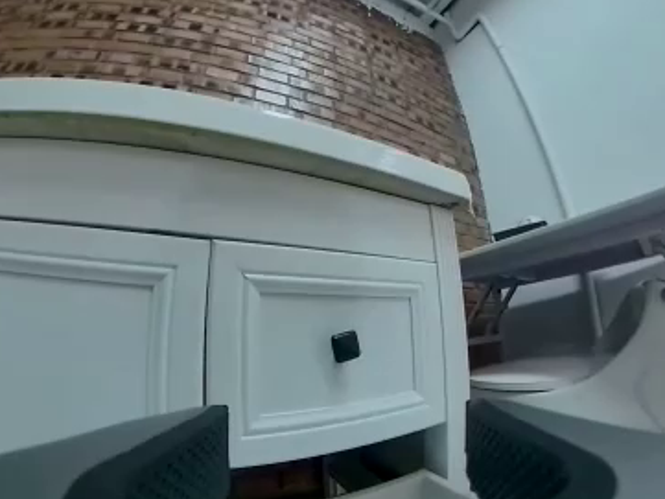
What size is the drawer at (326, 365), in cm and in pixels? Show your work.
Real size ≈ 21.6 cm
Endpoints: (326, 251), (326, 452)
Size in the image = 452 − 251 = 201 px
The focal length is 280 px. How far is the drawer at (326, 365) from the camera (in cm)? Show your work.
Distance from the camera = focal length × real size ÷ size in the image = 280 × 21.6 ÷ 201 = 30.1 cm
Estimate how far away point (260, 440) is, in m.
0.232
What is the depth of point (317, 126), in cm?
30.6
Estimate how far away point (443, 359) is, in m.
0.348
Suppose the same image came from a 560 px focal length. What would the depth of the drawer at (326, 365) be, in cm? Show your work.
Distance from the camera = focal length × real size ÷ size in the image = 560 × 21.6 ÷ 201 = 60.2 cm
